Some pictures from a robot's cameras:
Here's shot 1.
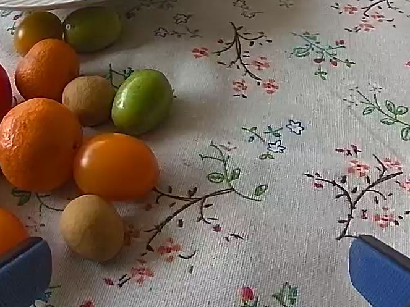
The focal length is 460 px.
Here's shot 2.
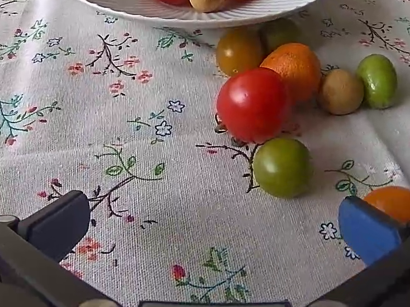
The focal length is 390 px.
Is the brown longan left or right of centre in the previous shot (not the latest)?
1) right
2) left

2

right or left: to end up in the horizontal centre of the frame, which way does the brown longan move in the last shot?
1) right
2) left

2

